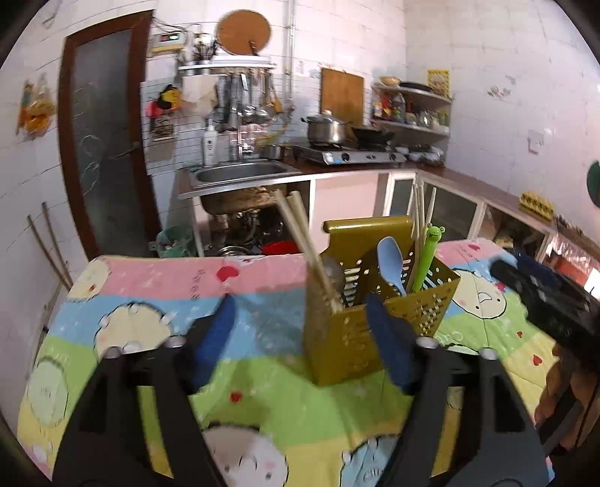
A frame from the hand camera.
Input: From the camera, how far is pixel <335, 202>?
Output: 1.29m
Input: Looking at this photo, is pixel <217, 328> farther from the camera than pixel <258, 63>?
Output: nope
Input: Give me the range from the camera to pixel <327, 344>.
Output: 0.18m
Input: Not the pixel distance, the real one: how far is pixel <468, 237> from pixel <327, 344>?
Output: 1.51m
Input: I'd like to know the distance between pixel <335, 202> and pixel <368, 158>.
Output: 0.35m
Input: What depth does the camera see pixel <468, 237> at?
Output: 1.23m
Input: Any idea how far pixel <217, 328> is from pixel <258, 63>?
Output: 1.54m
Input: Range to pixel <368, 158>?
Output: 1.29m
